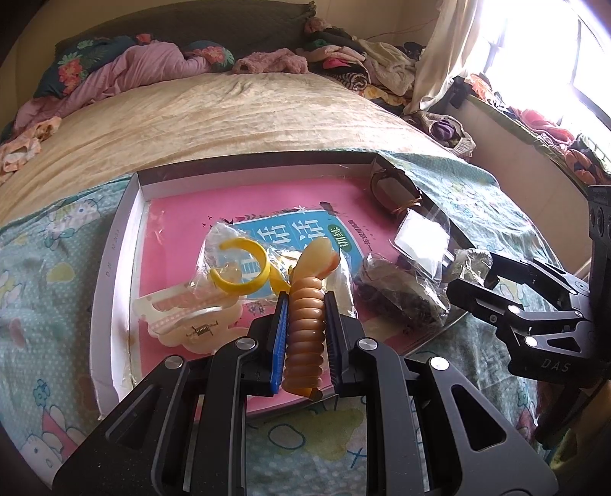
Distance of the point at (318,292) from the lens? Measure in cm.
It's 11.2 cm away.
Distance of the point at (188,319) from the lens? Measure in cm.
It's 11.1 cm away.
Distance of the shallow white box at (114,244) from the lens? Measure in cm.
It's 13.5 cm away.
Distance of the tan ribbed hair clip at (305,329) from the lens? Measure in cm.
It's 10.0 cm away.
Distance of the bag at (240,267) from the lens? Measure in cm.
It's 13.4 cm away.
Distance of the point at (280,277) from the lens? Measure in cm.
It's 13.6 cm away.
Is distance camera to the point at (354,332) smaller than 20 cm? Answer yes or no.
Yes.
